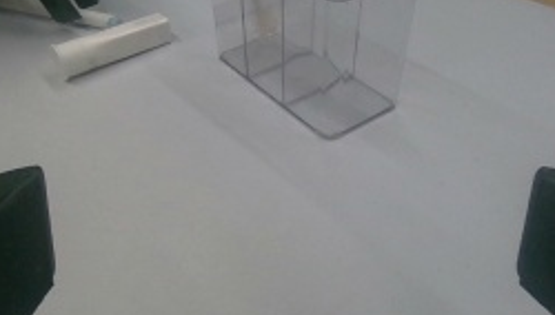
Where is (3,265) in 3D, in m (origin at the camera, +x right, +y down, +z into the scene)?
(-0.041, 0.016, 0.069)

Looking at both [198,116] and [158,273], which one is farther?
[198,116]

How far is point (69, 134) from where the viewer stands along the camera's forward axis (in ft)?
0.949

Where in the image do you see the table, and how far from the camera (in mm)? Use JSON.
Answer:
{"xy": [205, 209], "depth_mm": 245}

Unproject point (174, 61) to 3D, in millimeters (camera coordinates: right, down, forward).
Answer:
(-78, -72, 355)

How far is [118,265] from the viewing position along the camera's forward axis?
0.219 m

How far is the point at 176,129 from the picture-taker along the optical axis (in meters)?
0.293

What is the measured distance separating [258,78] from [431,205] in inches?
5.32

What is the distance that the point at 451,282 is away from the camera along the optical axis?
0.707 ft

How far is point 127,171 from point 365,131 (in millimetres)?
140

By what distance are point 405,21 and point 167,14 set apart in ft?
0.739

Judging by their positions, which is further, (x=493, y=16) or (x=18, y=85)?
(x=493, y=16)

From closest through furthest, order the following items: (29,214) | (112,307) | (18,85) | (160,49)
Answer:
(29,214)
(112,307)
(18,85)
(160,49)

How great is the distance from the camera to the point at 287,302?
0.206m

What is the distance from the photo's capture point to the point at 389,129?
294 mm

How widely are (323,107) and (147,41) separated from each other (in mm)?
162

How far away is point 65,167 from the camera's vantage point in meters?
0.267

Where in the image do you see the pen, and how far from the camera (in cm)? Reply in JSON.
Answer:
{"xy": [109, 41], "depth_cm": 34.0}

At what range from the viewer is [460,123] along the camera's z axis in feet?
0.982
